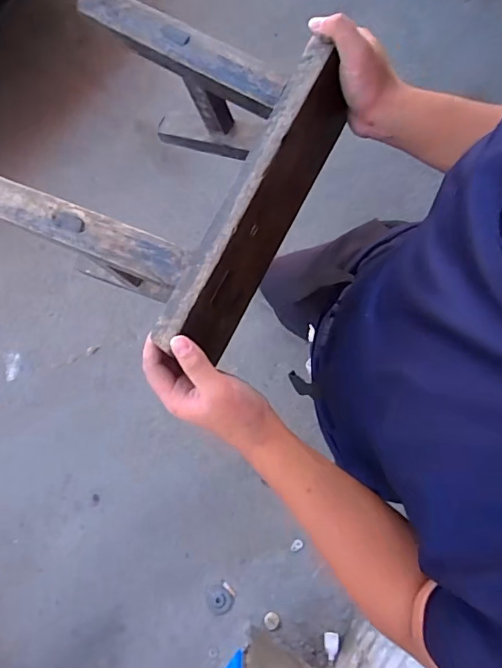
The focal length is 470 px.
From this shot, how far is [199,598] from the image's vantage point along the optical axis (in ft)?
4.69

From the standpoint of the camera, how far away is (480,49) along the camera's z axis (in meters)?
1.82

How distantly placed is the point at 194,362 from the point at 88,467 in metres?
1.27

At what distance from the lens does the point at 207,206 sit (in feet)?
5.64

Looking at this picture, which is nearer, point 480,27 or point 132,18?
point 132,18

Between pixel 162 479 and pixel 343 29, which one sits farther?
pixel 162 479

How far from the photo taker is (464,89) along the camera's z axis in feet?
6.12

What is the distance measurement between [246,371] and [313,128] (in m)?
1.10

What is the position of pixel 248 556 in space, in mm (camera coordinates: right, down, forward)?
(-8, 692, 1450)

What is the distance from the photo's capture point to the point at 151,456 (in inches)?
58.57

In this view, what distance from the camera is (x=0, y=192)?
0.45 meters

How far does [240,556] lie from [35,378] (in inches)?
34.93

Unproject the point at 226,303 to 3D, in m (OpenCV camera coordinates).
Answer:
(-0.026, -0.033, 0.499)

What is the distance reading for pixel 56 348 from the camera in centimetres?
158.7

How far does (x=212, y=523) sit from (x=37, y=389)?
2.382 feet

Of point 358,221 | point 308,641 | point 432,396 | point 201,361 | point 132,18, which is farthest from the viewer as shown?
point 358,221

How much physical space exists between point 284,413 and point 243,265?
1114 millimetres

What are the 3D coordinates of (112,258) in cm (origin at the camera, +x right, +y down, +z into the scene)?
(-13.1, -7.2, 43.7)

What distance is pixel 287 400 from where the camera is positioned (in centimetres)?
154.6

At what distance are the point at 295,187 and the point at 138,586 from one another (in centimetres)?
136.6

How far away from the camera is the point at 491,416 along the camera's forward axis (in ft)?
0.70

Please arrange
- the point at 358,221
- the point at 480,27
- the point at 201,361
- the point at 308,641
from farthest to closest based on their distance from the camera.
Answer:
the point at 480,27, the point at 358,221, the point at 308,641, the point at 201,361
